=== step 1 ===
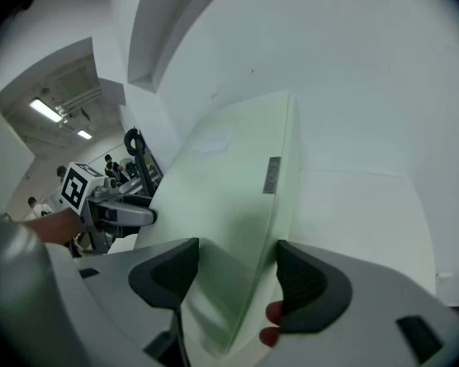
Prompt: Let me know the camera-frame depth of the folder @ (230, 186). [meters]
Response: 0.111

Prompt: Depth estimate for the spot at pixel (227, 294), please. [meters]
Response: 0.074

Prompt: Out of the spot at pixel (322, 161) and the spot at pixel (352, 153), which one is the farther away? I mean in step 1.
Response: spot at pixel (322, 161)

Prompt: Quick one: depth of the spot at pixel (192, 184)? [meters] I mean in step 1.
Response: 0.136

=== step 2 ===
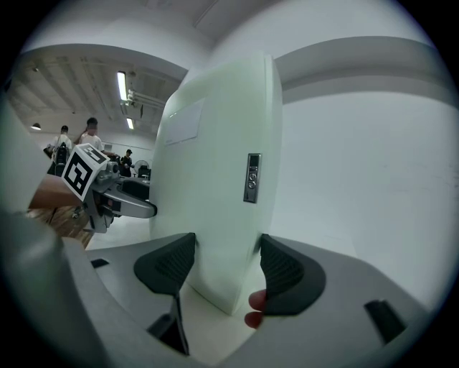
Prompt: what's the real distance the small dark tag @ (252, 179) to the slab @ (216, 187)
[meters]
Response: 0.034

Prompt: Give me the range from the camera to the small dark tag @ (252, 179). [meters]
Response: 0.079

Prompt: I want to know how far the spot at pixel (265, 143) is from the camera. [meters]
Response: 0.076

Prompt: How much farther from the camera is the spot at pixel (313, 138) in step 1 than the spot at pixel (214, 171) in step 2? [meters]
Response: 0.154

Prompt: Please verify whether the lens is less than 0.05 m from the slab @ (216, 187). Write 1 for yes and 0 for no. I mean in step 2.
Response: 0

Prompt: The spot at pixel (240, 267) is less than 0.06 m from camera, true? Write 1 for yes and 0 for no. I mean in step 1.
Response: 0

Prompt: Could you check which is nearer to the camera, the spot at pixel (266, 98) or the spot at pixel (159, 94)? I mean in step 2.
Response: spot at pixel (266, 98)

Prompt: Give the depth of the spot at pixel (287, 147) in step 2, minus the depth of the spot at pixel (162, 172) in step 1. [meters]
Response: -0.410

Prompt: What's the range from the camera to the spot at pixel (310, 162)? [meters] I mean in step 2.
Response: 0.364

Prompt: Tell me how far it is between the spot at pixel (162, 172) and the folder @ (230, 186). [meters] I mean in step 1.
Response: 0.891

